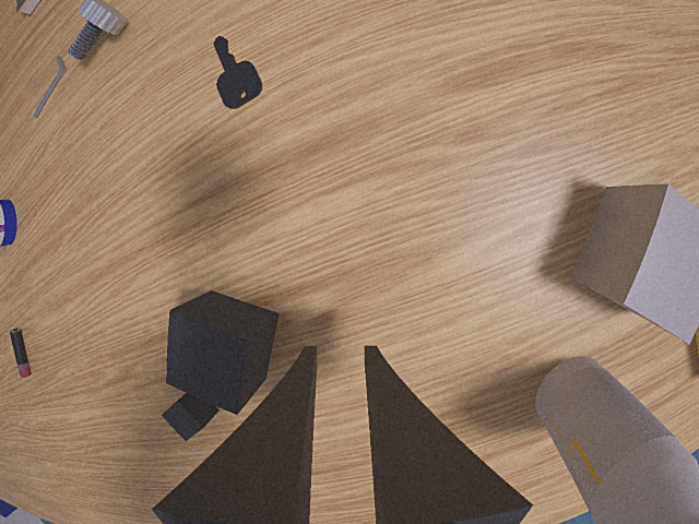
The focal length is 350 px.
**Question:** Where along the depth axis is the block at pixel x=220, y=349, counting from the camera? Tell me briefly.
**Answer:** The depth is 14.8 centimetres.

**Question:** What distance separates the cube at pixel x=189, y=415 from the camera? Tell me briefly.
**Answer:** About 18.3 centimetres from the camera.

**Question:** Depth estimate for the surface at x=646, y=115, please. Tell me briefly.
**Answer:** It's 13.7 centimetres away.

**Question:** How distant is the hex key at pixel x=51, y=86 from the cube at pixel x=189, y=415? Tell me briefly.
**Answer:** About 27.5 centimetres, straight-line.

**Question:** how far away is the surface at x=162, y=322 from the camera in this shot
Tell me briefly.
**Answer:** Estimated at 20.2 centimetres.

